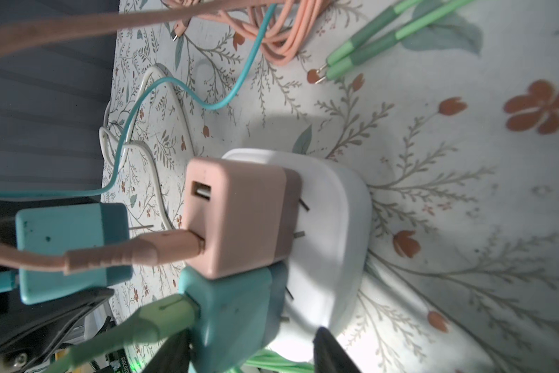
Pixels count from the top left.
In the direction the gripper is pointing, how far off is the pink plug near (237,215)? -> 11 millimetres
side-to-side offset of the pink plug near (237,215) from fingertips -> left by 4 millimetres
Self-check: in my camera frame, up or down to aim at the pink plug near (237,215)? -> up
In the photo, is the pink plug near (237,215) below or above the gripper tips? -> above
